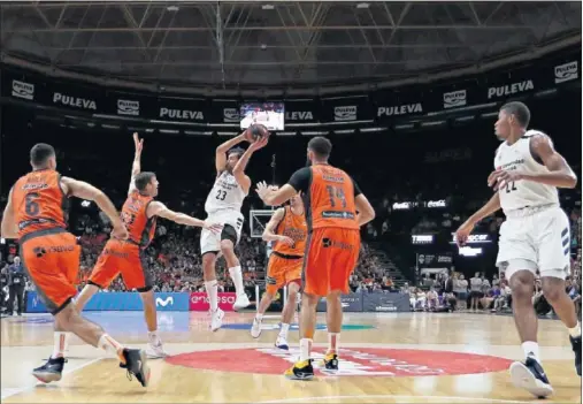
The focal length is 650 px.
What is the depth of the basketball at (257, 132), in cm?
647.3
